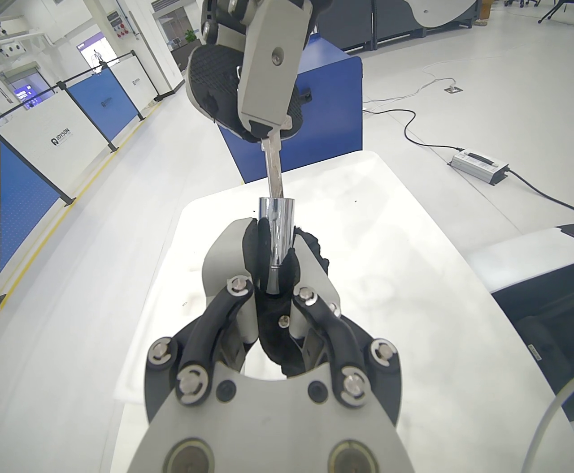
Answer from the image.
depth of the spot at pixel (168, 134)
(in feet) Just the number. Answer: 10.8
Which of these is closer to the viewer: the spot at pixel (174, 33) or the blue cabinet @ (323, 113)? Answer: blue cabinet @ (323, 113)
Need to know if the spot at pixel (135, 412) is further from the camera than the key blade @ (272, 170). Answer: yep
